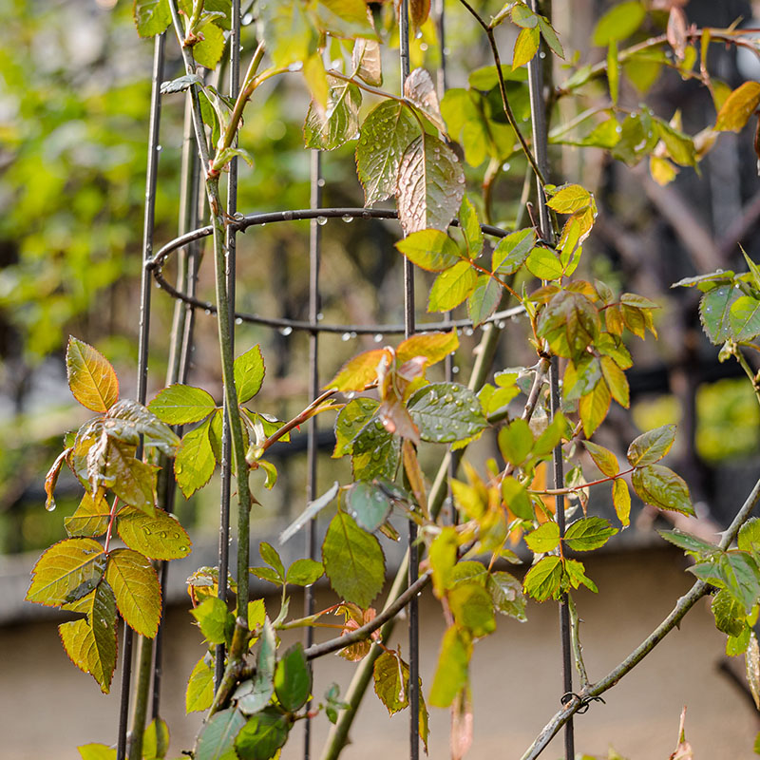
(1) Would you say the twig near column 371, row 623 sits under 400 millimeters away from the camera?
(A) Yes
(B) No
Solution: (B)
(2) Estimate how far from the lens the point at column 402, row 158 is.
(A) 636 millimeters
(B) 1246 millimeters
Solution: (A)
(3) How far off is the thorny stem near column 581, row 485 from whoever took this picture?
(A) 2736 millimeters
(B) 1340 millimeters
(C) 656 millimeters
Solution: (C)
(4) Depth of the point at column 455, row 430 from the viewer?
(A) 1144 millimeters
(B) 574 millimeters
(C) 288 millimeters
(D) 2280 millimeters
Solution: (B)
(5) please estimate depth for the yellowing leaf near column 135, row 590
(A) 646 millimeters
(B) 426 millimeters
Solution: (A)
(6) For this image, determine the depth of the green leaf near column 94, row 637.
(A) 640 millimeters
(B) 358 millimeters
(C) 200 millimeters
(D) 1145 millimeters
Solution: (A)
(7) the camera and the point at column 518, row 434 more than 310 millimeters apart?
(A) No
(B) Yes
Solution: (B)
